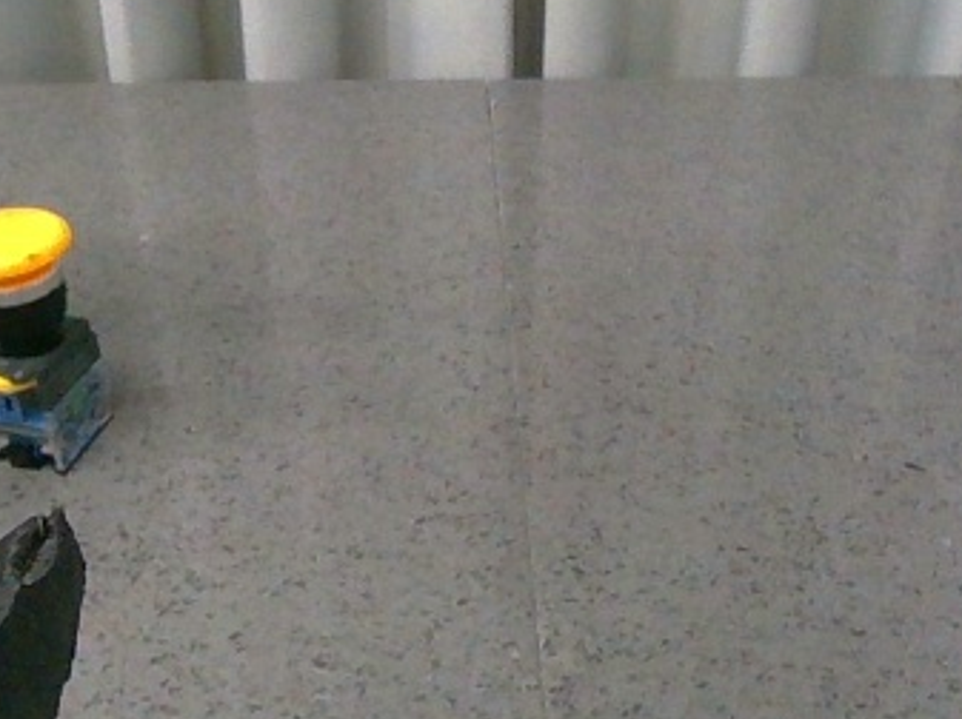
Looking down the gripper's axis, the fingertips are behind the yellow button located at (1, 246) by 21 cm.
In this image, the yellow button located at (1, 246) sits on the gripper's left.
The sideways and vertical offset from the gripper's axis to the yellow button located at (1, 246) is 13 cm left and 8 cm down.
